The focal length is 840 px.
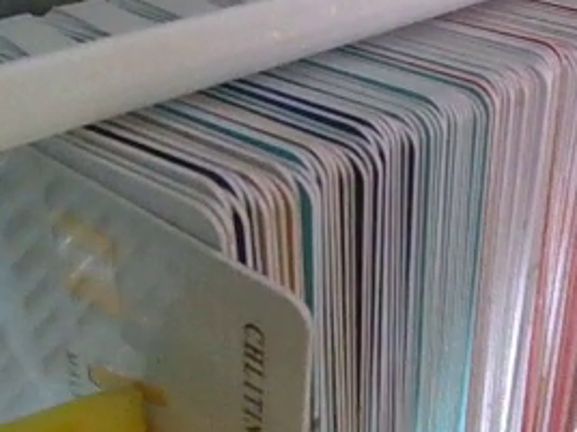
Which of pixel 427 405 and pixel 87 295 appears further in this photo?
pixel 427 405

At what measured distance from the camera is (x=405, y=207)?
0.090 metres

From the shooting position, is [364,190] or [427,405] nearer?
[364,190]

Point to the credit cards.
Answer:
(552, 188)

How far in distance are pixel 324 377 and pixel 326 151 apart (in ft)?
0.087

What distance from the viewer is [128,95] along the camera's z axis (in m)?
0.079

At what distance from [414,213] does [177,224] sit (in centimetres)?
2.8

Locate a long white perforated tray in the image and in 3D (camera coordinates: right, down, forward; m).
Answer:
(229, 35), at (-0.006, -0.018, 0.083)

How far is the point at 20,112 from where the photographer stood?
0.073 metres

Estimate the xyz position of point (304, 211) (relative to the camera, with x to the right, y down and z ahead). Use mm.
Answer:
(2, -1, 80)

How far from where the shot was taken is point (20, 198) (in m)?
0.090

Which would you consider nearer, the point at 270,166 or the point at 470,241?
the point at 270,166

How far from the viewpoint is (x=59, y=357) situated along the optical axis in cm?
10.2

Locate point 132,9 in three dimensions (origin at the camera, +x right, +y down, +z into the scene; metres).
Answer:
(-0.020, -0.026, 0.108)

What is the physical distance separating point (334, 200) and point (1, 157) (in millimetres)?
34

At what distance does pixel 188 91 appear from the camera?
0.084 meters

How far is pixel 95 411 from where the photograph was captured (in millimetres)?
89

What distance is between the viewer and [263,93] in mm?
88
